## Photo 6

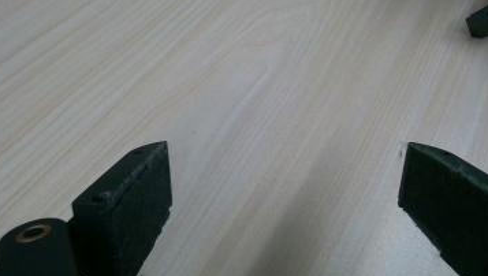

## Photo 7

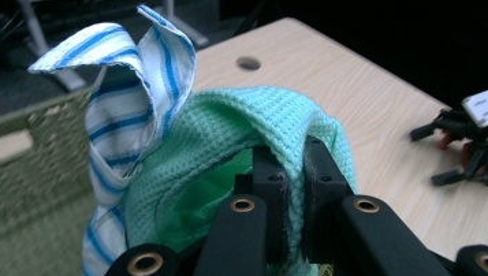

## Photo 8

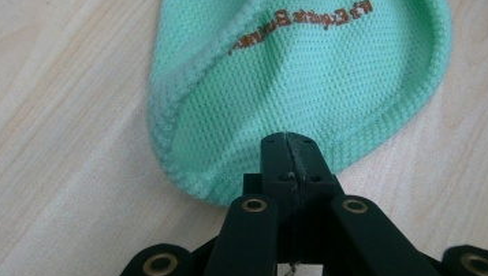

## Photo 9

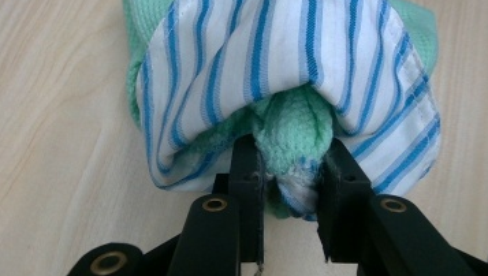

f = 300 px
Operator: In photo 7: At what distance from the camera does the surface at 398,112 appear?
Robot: 55.9 cm, roughly.
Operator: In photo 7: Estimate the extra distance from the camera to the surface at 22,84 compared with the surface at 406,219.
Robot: It's 102.5 cm farther away.
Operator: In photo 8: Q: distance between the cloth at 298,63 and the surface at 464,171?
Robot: About 8.5 cm apart.
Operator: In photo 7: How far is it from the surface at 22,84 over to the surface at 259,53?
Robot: That's roughly 132.7 cm.
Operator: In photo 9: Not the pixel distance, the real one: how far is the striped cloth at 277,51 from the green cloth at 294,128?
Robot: Best guess: 2.4 cm.
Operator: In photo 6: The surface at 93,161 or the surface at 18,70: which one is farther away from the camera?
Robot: The farther one is the surface at 18,70.
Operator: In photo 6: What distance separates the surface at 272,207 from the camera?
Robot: It's about 14.6 cm away.
